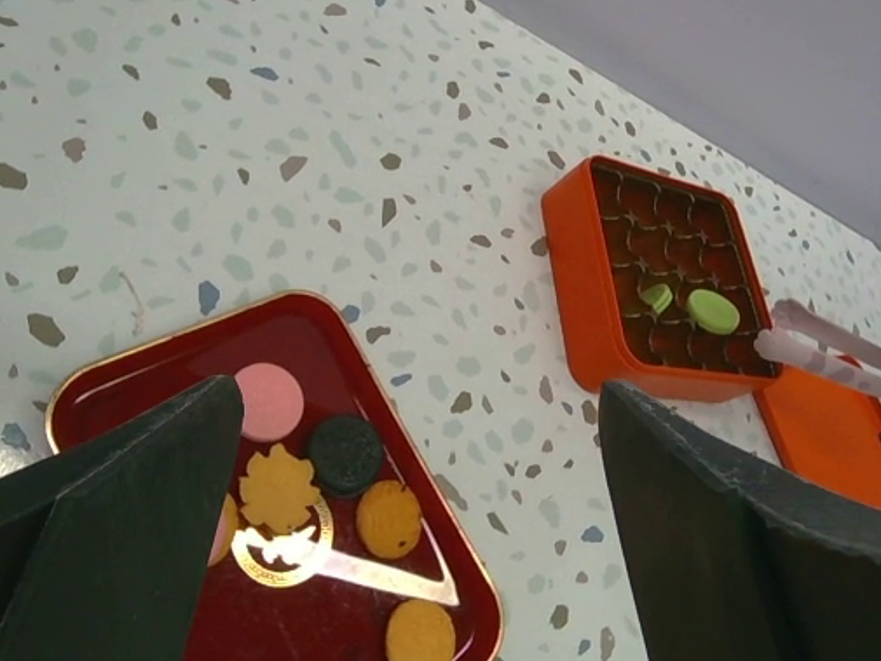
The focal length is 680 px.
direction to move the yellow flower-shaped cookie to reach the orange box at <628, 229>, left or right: right
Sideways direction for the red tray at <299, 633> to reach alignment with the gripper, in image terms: right.
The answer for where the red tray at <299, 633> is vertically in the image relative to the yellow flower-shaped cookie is down.
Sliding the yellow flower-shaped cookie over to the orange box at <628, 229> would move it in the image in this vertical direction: up.
